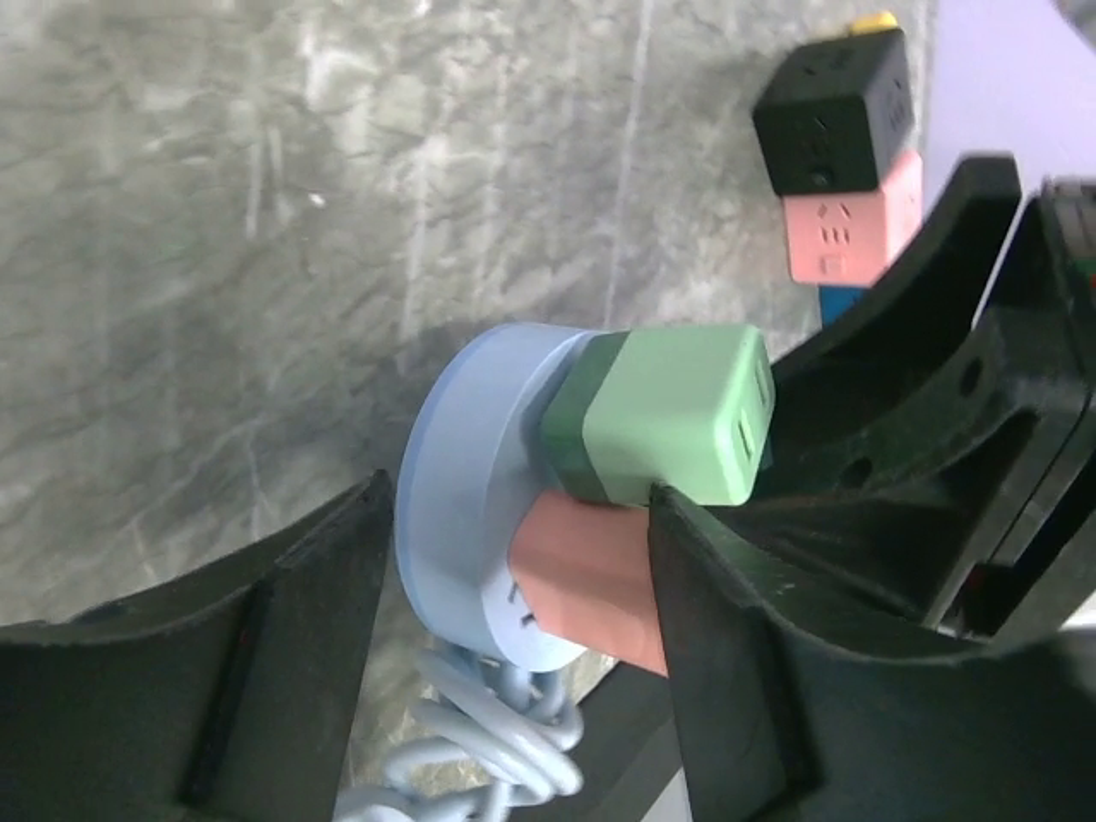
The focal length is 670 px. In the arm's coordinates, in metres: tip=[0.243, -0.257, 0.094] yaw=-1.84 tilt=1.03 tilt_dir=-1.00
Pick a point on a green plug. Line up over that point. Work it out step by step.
Green plug: at (668, 406)
Where the gripper would land: (481, 483)
Gap right in the picture ≈ 0.017 m
Gap up in the picture ≈ 0.021 m
Picture right, in the arm's axes = (cos(yaw), sin(yaw)) = (cos(-1.84), sin(-1.84)) = (-0.266, -0.964)
Picture up, in the arm's axes = (-sin(yaw), cos(yaw)) = (0.964, -0.266)
Move = gap right × picture right + gap up × picture up = 0.017 × (-0.266, -0.964) + 0.021 × (0.964, -0.266) = (0.016, -0.022) m
Target = tip + move = (0.243, -0.257) + (0.016, -0.022) = (0.259, -0.279) m
Length of the move = √(0.016² + (-0.022)²) = 0.027 m
Lined up already (within 0.02 m)? 0.027 ≥ 0.02, so no
